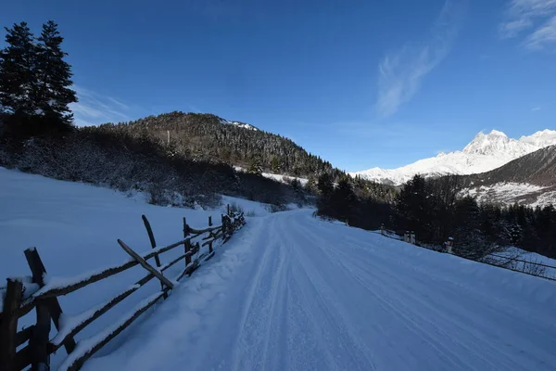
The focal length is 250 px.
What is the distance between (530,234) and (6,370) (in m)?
68.2

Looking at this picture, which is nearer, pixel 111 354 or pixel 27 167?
pixel 111 354

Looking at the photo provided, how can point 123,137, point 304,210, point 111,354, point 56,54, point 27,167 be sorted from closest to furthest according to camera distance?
point 111,354 → point 27,167 → point 56,54 → point 123,137 → point 304,210

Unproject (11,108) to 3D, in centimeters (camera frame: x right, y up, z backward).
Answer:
(-2003, 575, -1872)

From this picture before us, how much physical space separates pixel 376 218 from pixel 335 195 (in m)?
11.2

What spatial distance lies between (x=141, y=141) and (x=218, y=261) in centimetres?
2988

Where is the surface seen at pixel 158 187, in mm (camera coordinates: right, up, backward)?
(-10016, -195, -20938)

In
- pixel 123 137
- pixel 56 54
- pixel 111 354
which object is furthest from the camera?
pixel 123 137

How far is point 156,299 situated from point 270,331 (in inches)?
98.2

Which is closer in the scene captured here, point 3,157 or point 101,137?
point 3,157

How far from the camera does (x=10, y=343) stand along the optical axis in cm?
230

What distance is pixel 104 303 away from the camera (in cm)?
361

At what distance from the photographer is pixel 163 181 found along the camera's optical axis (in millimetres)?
22812

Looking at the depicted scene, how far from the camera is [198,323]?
457 centimetres

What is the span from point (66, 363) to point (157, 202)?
18.4 m

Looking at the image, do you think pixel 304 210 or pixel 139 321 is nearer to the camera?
pixel 139 321

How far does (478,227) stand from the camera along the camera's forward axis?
2853cm

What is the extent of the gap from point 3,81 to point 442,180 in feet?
128

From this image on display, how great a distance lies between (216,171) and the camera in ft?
172

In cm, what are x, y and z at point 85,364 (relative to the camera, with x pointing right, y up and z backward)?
(-241, -224, -312)

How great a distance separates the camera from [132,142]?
1189 inches

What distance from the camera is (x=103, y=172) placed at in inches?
747

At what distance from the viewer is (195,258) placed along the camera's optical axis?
8203 millimetres
